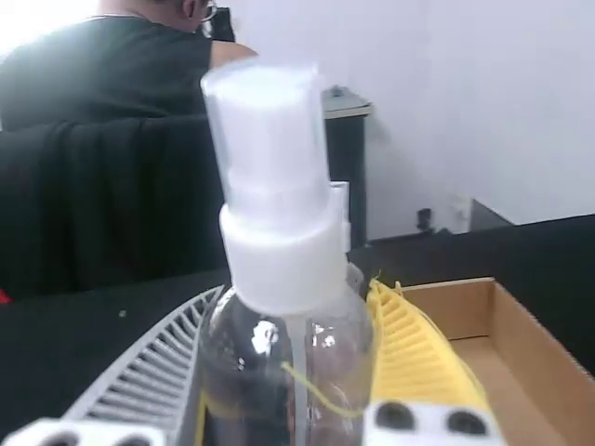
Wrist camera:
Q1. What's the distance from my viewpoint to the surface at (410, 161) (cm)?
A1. Somewhere near 170.4 cm.

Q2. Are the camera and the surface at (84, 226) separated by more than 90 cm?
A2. No

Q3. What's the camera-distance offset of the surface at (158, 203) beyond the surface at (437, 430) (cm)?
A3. 44.9 cm behind.

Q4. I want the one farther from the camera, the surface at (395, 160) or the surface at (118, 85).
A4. The surface at (395, 160), by depth.

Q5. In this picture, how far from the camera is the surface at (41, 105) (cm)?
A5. I'd say 53.3 cm.

